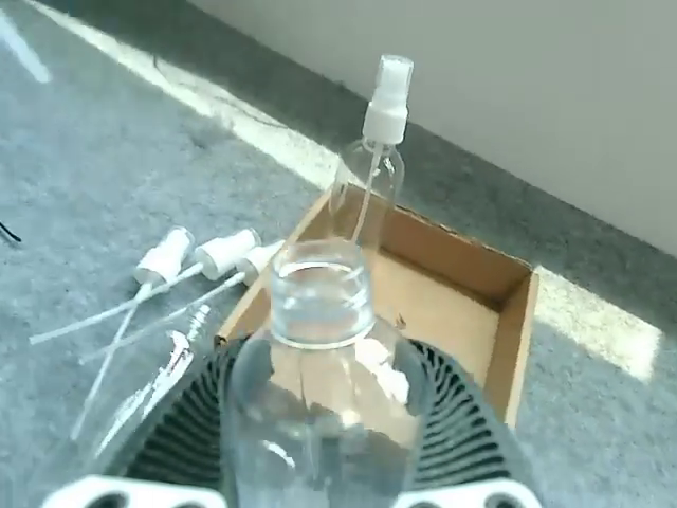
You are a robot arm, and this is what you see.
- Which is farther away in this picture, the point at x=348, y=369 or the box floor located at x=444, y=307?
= box floor located at x=444, y=307
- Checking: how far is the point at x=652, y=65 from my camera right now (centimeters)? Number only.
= 36.1
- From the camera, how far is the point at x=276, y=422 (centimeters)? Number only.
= 9.6
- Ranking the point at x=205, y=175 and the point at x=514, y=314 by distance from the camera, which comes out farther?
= point at x=205, y=175
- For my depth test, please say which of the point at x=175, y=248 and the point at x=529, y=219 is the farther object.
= point at x=529, y=219
